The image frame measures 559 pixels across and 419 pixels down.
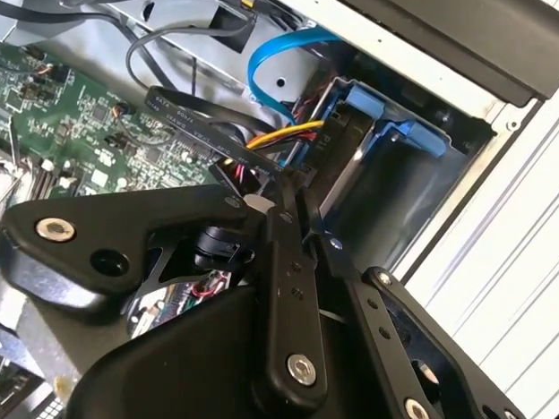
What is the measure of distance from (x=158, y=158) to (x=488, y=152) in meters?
0.256

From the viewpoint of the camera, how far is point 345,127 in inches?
6.34

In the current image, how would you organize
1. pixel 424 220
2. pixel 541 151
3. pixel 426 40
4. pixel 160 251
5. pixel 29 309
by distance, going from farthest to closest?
pixel 541 151
pixel 424 220
pixel 426 40
pixel 160 251
pixel 29 309

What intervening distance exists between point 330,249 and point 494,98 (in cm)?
9.0

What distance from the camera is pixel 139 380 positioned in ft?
0.183

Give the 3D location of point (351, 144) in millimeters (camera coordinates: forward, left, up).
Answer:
(164, -33, 30)

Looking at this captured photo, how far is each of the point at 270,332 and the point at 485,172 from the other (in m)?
0.123

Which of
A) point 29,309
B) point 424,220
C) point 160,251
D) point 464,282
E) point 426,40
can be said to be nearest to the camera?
point 29,309

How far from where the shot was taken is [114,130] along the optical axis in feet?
1.018

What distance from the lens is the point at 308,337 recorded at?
7.2 cm

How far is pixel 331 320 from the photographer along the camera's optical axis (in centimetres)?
9.0

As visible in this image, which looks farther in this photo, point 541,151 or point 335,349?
point 541,151

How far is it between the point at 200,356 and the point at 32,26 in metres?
0.259

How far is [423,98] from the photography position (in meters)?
0.150

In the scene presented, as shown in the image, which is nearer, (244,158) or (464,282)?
(244,158)

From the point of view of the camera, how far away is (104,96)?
305 mm

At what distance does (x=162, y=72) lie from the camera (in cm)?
29.3

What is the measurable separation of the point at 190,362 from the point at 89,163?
30.9 cm

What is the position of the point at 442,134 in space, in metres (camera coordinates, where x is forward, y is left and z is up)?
(0.153, -0.070, 0.032)

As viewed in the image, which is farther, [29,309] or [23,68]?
[23,68]

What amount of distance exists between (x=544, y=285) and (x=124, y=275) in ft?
1.250

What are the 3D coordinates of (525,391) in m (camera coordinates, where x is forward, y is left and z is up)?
(0.353, -0.247, -0.183)

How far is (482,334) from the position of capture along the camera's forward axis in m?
0.343
